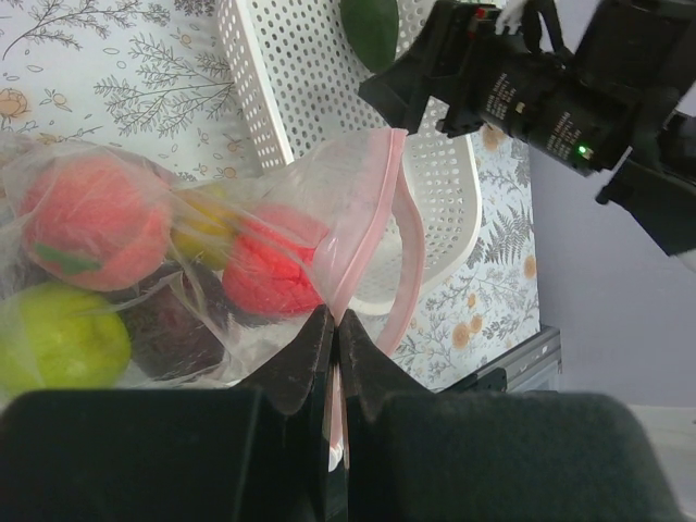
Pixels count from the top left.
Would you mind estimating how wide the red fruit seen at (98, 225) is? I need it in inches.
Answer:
That'd be about 3.2 in.
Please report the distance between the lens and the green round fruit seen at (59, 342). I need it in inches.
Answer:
About 8.7 in from the camera.
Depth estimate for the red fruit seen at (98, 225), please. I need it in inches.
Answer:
Maybe 8.9 in.
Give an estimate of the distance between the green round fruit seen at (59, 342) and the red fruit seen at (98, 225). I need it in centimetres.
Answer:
I get 6.4 cm.
